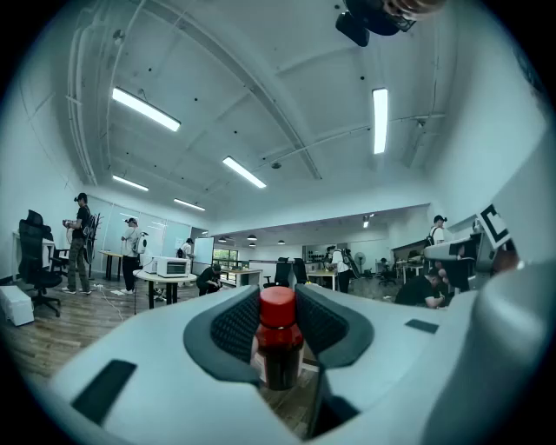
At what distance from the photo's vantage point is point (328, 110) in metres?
1.822

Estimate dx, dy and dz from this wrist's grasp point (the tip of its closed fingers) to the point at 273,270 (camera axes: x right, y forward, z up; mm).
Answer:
(-142, 3658, -1401)

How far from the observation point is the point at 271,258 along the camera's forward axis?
21.021 ft

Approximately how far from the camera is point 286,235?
6.405 metres

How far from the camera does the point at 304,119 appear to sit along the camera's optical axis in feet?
6.757

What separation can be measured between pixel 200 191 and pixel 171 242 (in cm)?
241.7

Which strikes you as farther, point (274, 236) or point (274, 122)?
point (274, 236)

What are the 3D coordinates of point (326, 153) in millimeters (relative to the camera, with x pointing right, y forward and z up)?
(1183, 2882, 1679)

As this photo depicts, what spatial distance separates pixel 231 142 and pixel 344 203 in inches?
126.37

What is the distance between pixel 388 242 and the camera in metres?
4.764

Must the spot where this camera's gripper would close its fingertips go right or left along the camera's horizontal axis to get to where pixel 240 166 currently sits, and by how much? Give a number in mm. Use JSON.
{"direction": "left", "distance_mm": 741}

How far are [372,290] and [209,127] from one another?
6.396 meters

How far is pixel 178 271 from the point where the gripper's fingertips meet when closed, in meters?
2.143

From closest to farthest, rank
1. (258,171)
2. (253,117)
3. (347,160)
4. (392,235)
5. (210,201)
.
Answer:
(253,117) < (347,160) < (258,171) < (392,235) < (210,201)

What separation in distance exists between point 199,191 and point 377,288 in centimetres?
760.2

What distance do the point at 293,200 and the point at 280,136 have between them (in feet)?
6.436

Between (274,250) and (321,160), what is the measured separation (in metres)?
4.731

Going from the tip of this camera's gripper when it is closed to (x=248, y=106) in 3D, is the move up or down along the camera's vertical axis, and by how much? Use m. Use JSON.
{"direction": "up", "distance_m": 2.171}

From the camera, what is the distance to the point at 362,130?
2.077 m

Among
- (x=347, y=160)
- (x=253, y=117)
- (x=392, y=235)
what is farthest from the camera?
(x=392, y=235)

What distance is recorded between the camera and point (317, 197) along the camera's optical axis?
11.989ft

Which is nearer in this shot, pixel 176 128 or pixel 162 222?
pixel 176 128

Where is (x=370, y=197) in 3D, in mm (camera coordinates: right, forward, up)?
(2322, 2859, 610)

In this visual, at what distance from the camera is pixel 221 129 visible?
236.6 cm

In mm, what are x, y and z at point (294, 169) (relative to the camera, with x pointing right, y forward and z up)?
(474, 3636, 1543)

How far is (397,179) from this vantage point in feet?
8.282

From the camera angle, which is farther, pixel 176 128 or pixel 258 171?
pixel 258 171
